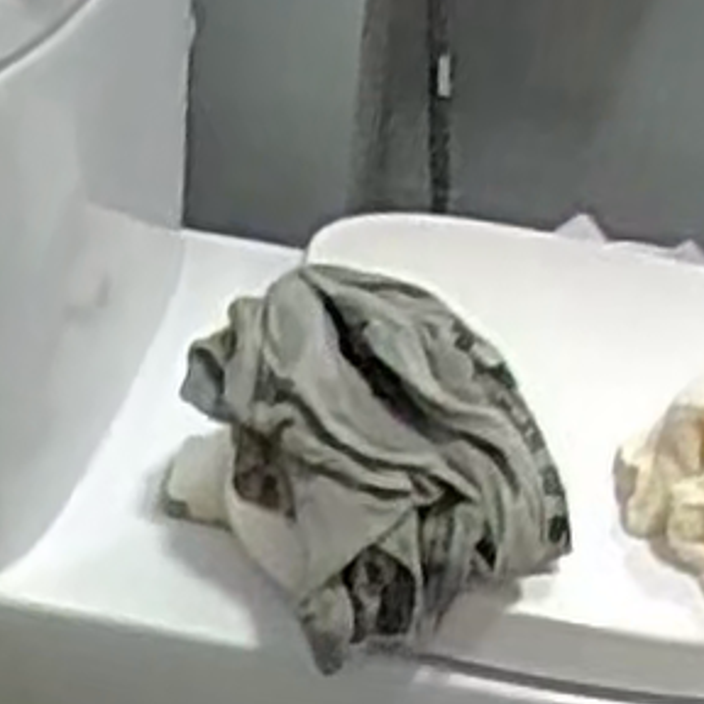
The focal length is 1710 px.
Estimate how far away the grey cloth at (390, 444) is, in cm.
83.4
